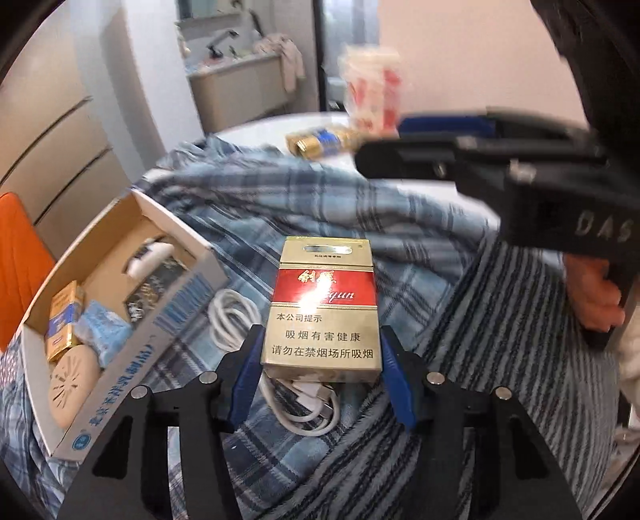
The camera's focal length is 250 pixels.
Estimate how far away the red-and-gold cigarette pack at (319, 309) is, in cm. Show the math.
True size ≈ 5.4 cm
Opposite edges: (270, 308), (377, 312)
Size in the image = √((377 − 270)² + (312 − 308)²) = 107 px
Distance = focal length × true size / size in the image = 250 × 5.4 / 107 = 12.6 cm
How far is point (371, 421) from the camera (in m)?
0.099
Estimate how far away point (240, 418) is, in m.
0.069
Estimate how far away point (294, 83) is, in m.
1.347
